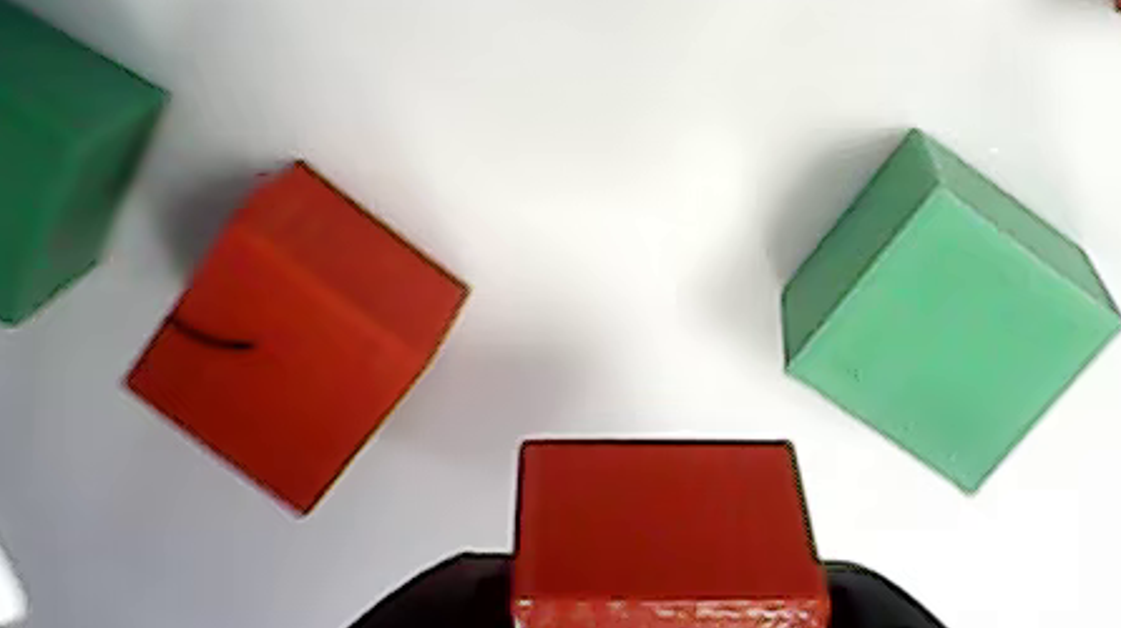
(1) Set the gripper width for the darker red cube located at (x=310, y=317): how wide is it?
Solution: Approx. 2.1 centimetres
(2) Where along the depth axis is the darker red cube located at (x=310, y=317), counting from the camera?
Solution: Approx. 11.9 centimetres
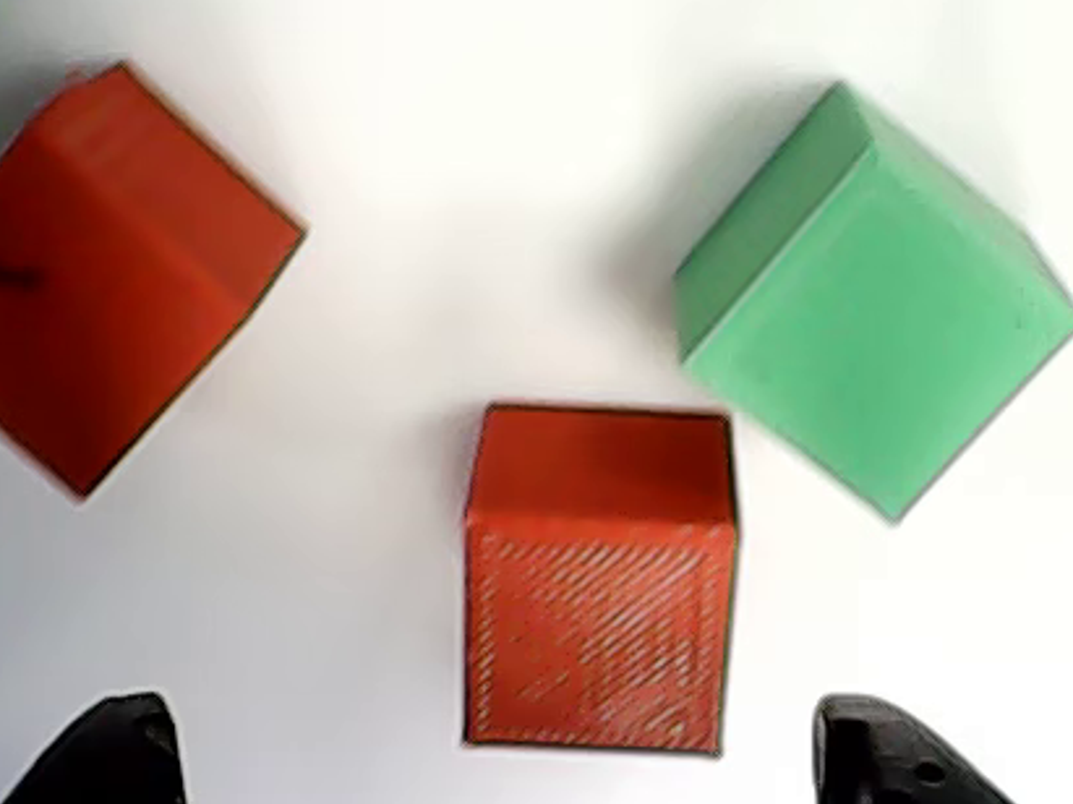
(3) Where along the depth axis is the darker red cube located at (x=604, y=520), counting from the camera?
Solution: Approx. 10.9 centimetres
